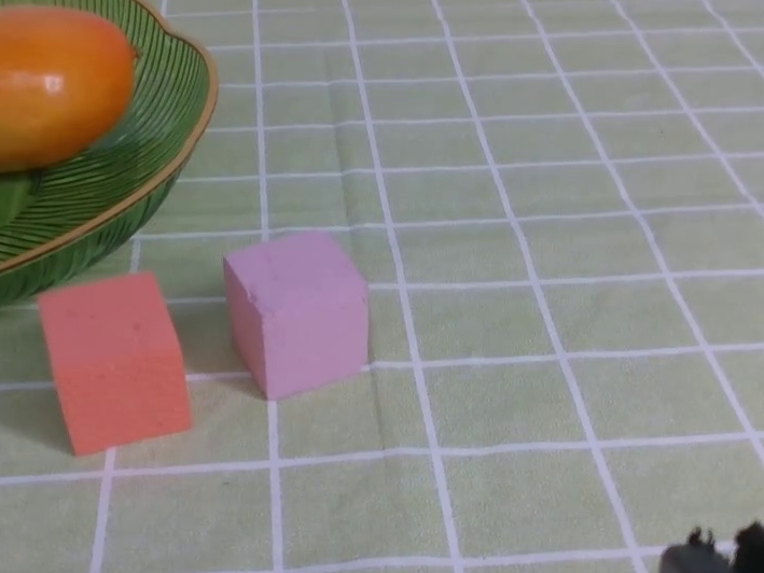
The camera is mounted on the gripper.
**Viewing this photo the right way up, on which side of the salmon foam cube @ 114,359 does the lilac foam cube @ 297,310 appear: left or right?**
Right.

**Of the lilac foam cube @ 297,310 and the salmon foam cube @ 114,359, how many sit further left in the photo than the salmon foam cube @ 114,359: none or one?**
None.

